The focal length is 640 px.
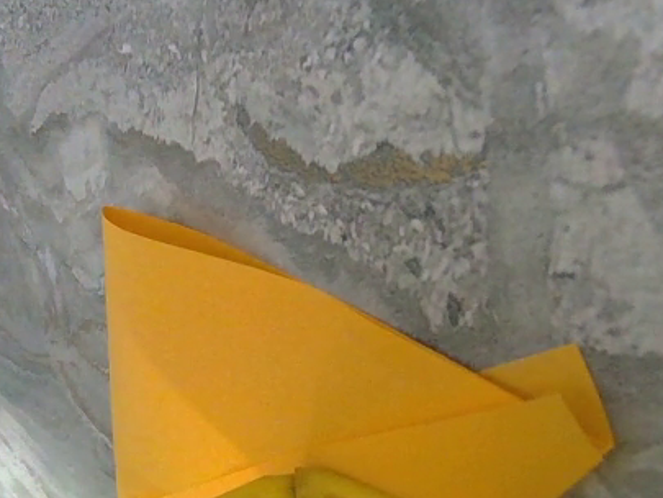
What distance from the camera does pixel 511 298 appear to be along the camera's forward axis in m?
0.07

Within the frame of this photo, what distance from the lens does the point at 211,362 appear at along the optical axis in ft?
0.33

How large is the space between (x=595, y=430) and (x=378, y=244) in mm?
30

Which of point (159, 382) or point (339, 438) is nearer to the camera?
point (339, 438)

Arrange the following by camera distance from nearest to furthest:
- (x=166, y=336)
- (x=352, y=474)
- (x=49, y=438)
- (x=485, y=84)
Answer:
(x=485, y=84) < (x=352, y=474) < (x=166, y=336) < (x=49, y=438)

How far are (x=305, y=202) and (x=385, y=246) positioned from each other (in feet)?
0.05

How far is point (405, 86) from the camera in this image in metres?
0.07

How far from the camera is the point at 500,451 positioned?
68 mm

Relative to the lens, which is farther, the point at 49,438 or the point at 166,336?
the point at 49,438

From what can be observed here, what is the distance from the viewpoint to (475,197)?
67 millimetres

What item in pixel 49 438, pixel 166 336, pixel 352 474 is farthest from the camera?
pixel 49 438

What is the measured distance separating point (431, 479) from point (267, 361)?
2.9 centimetres

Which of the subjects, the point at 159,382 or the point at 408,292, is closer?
the point at 408,292

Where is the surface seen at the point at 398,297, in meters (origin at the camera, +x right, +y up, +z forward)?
(0.008, -0.006, 0.077)

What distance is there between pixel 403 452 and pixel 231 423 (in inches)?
1.33

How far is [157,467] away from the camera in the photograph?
120 millimetres

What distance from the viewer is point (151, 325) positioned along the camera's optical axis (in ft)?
0.36

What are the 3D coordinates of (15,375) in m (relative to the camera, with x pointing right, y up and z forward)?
(-0.099, -0.040, 0.194)

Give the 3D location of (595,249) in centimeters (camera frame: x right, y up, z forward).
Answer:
(2.4, 0.0, 5.9)

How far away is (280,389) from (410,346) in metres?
0.03

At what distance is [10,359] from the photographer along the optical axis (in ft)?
0.64

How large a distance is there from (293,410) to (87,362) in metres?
0.08

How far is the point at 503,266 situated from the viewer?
6.6cm
